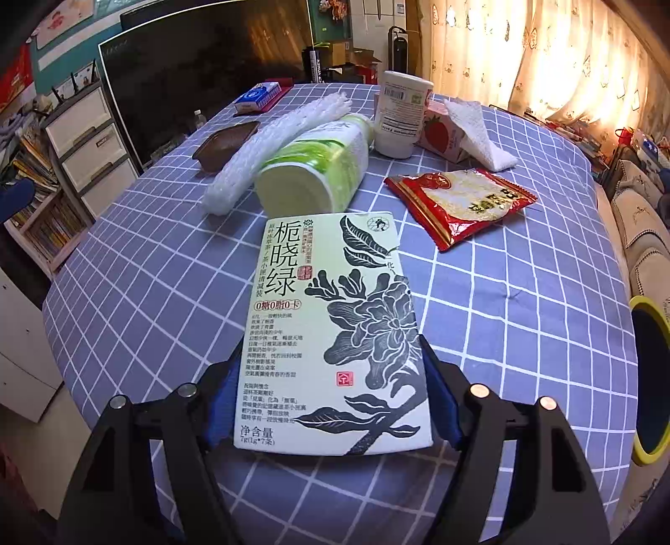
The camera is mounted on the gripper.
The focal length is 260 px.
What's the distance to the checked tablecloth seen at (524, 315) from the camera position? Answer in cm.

12.3 centimetres

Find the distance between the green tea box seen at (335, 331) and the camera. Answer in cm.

9.6 centimetres

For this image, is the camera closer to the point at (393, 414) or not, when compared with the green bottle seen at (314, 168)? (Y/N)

Y

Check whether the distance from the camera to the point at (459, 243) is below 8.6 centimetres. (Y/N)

N

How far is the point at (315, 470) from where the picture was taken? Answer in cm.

8.9 centimetres

